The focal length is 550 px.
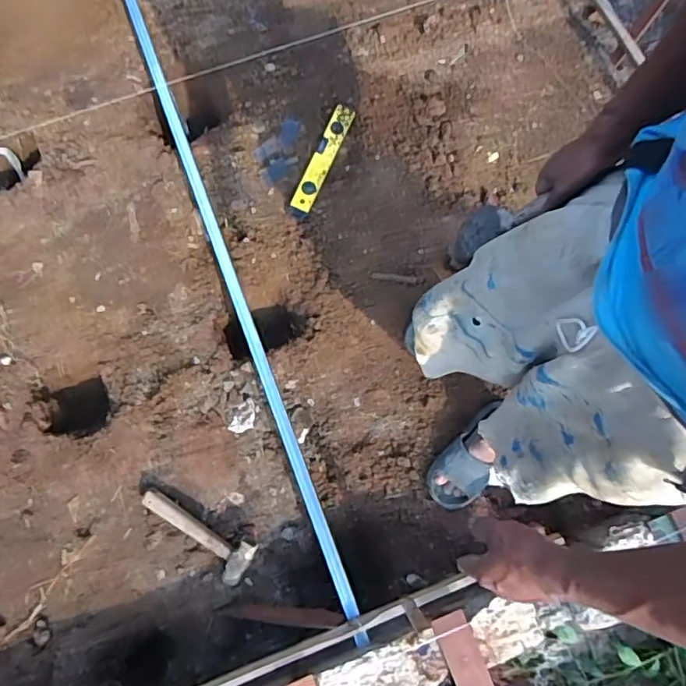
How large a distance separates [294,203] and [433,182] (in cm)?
33.5

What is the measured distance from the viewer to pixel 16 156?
137.7 cm

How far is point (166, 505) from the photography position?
1156 mm

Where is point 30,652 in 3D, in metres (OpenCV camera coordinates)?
(-0.617, 0.611, 1.085)

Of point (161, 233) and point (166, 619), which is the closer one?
point (166, 619)

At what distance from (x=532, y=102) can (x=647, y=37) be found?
1.034ft

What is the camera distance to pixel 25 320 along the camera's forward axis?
1.244m

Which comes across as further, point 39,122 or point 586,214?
point 39,122

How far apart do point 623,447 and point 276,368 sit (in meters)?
0.822

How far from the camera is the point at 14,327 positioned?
123.5 centimetres

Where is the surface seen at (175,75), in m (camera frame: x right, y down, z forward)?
(-0.413, -0.662, 1.359)

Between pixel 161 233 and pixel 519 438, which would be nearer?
pixel 519 438

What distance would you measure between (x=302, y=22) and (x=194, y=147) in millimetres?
429

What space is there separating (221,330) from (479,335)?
0.702 metres

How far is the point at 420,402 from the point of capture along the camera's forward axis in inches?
48.52

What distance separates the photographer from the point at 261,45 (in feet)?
4.521

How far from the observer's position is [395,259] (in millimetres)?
1279

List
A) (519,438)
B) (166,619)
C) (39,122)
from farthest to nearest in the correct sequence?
(39,122) > (166,619) > (519,438)

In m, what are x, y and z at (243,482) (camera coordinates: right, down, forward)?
(-0.216, 0.302, 1.195)

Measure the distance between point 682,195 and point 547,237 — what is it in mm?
276

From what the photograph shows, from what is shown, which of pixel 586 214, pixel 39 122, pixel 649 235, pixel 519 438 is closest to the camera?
pixel 649 235

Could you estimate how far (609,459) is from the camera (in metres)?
0.578

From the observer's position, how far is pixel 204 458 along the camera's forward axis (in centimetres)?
120.4
